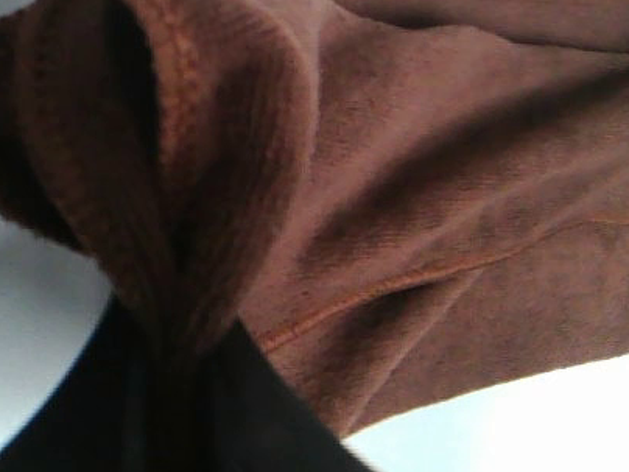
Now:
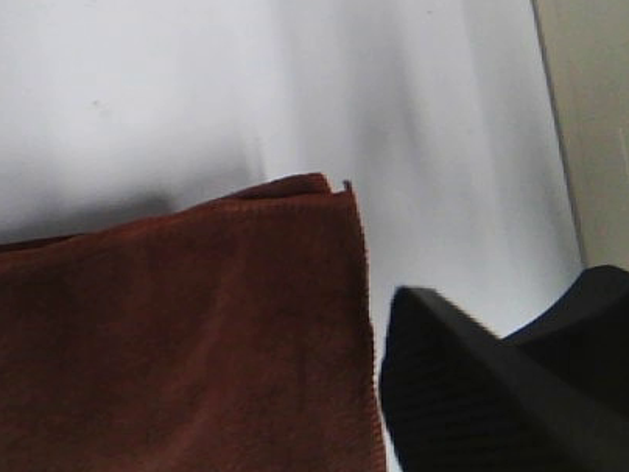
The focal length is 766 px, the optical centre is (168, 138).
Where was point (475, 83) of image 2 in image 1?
out of view
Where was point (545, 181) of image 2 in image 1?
out of view
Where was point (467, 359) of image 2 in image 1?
on the gripper
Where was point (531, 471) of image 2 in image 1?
on the gripper
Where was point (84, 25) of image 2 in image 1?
out of view
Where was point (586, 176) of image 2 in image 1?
out of view
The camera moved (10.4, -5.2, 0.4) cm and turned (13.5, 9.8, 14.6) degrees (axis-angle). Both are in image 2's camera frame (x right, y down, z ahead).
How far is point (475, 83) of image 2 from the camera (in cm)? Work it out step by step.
Match in image 1: out of view, so can't triangulate
Depth ~ 44.3 cm
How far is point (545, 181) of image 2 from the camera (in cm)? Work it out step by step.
Match in image 1: out of view, so can't triangulate
Depth ~ 48.0 cm
